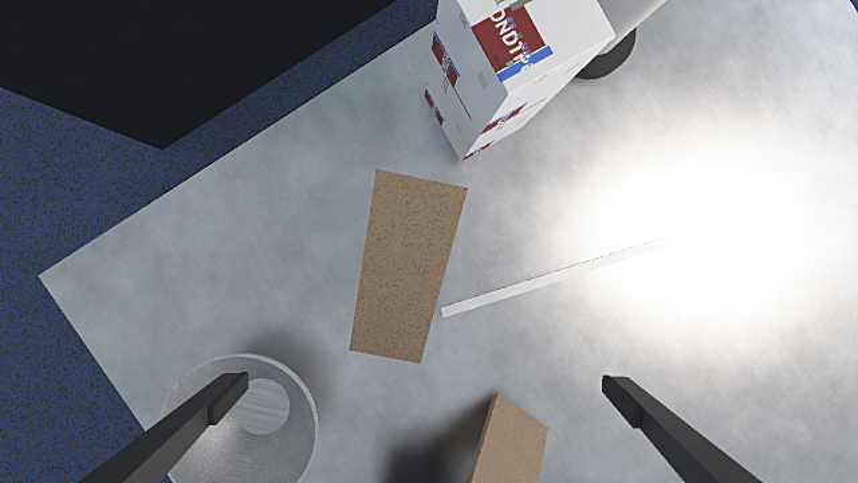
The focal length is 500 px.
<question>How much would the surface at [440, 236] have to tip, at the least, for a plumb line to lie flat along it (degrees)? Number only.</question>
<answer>55</answer>
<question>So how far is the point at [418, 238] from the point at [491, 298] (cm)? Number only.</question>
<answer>13.3</answer>
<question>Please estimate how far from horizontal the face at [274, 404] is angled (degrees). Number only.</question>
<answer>0</answer>
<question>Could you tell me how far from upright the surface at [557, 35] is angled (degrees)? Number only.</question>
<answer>90</answer>
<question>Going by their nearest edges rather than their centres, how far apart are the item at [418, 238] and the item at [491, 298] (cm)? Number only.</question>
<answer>0.9</answer>
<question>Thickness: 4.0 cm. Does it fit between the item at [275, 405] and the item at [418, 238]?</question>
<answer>yes</answer>
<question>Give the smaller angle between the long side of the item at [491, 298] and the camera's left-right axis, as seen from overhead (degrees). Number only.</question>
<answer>17</answer>
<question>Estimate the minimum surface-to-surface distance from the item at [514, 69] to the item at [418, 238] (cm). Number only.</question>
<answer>4.3</answer>
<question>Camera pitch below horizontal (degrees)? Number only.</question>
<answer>87</answer>
